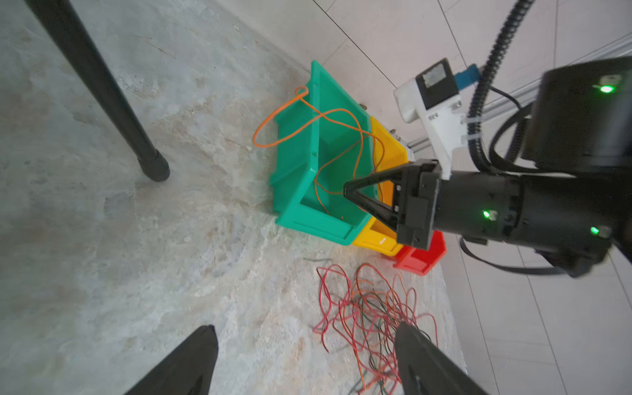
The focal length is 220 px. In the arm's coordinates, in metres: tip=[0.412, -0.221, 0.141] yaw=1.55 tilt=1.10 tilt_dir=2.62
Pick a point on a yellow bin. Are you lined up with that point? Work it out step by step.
Yellow bin: at (376, 237)
Where the gripper would land if lowered straight down: (198, 323)
Gap right in the picture ≈ 0.226 m
Gap up in the picture ≈ 0.105 m
Picture right, in the arm's axes = (cos(yaw), sin(yaw)) = (cos(1.55), sin(1.55)) = (0.021, 1.000)
Picture up, in the arm's axes = (-sin(yaw), cos(yaw)) = (-1.000, 0.021)
Move = gap right × picture right + gap up × picture up = 0.226 × (0.021, 1.000) + 0.105 × (-1.000, 0.021) = (-0.100, 0.228) m
Goal = tip + move = (0.412, -0.221) + (-0.100, 0.228) = (0.312, 0.007) m
Distance to move = √((-0.100)² + 0.228²) = 0.249 m
Lined up (within 0.02 m)? 0.249 ≥ 0.02, so no
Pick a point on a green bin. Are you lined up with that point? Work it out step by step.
Green bin: at (326, 139)
Where the gripper would land if lowered straight down: (198, 323)
Gap right in the picture ≈ 0.146 m
Gap up in the picture ≈ 0.252 m
Picture right, in the arm's axes = (cos(yaw), sin(yaw)) = (cos(1.55), sin(1.55)) = (0.021, 1.000)
Picture up, in the arm's axes = (-sin(yaw), cos(yaw)) = (-1.000, 0.021)
Move = gap right × picture right + gap up × picture up = 0.146 × (0.021, 1.000) + 0.252 × (-1.000, 0.021) = (-0.249, 0.151) m
Goal = tip + move = (0.412, -0.221) + (-0.249, 0.151) = (0.163, -0.070) m
Distance to move = √((-0.249)² + 0.151²) = 0.291 m
Lined up (within 0.02 m)? 0.291 ≥ 0.02, so no
